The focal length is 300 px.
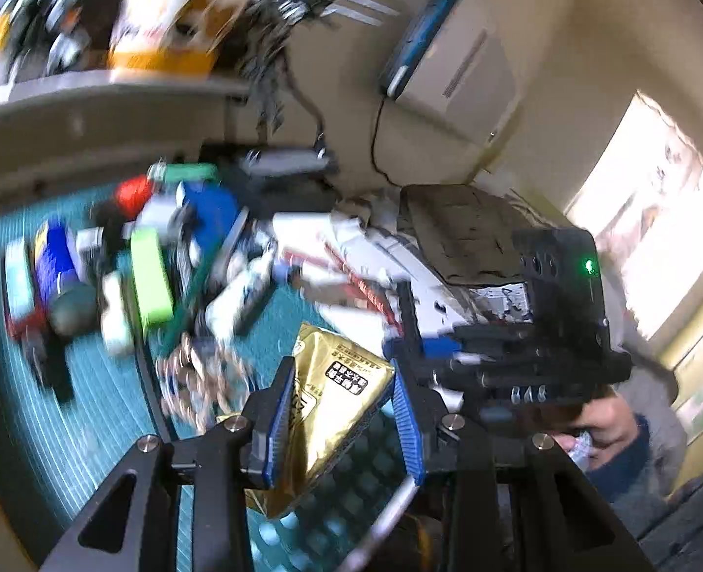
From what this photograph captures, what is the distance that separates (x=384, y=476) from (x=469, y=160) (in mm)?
2148

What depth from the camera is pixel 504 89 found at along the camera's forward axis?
114.1cm

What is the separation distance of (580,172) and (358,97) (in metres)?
2.020

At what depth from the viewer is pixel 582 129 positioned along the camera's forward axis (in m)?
1.539

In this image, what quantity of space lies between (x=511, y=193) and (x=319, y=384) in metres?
2.518

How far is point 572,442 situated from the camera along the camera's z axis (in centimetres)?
16.7

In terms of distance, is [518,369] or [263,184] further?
[263,184]

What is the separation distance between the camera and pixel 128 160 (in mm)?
307

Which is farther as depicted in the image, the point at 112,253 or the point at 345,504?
the point at 112,253

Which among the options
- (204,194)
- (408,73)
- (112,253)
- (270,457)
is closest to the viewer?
(270,457)

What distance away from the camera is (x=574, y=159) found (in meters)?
1.694

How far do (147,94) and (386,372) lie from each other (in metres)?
0.449

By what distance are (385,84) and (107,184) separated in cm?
72.3

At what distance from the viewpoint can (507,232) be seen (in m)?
0.833

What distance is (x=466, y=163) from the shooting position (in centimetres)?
187.1

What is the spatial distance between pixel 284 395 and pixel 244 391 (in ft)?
0.373

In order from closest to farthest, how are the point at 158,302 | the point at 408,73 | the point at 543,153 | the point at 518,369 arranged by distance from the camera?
1. the point at 518,369
2. the point at 158,302
3. the point at 408,73
4. the point at 543,153

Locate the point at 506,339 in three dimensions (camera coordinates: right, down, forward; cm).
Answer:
(11.9, 4.0, 20.8)

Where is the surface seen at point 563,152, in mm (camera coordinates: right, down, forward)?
(1614, -1013, 1722)

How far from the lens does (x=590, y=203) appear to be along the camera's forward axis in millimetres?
1780

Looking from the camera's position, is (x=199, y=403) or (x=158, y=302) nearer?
(x=199, y=403)

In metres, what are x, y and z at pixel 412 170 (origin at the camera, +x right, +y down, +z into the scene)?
(0.282, -0.536, 1.320)

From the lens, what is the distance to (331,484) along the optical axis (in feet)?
0.550
